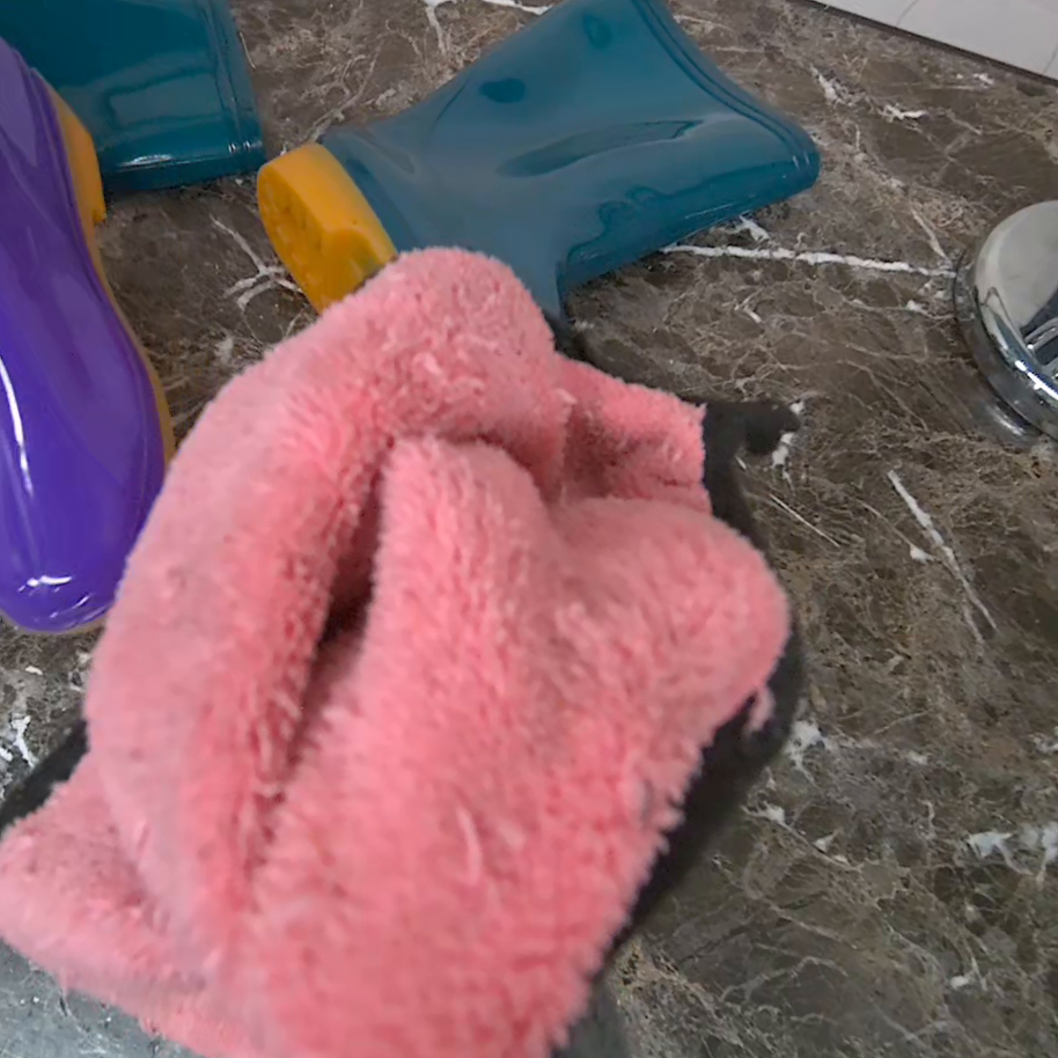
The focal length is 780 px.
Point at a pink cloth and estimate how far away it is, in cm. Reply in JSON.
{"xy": [330, 864], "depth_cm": 6.3}
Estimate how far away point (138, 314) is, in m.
0.401
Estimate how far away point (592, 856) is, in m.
0.065
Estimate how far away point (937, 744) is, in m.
0.355
